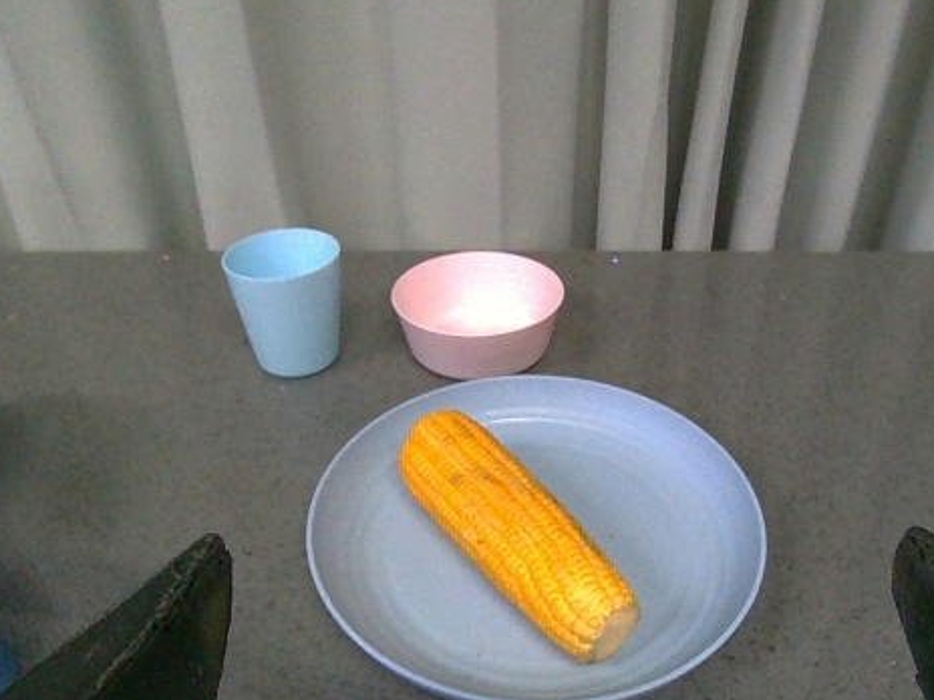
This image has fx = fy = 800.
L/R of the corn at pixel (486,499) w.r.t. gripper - Left.
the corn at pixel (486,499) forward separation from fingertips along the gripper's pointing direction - 223 mm.
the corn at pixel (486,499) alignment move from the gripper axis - 12 mm to the left and 173 mm down.
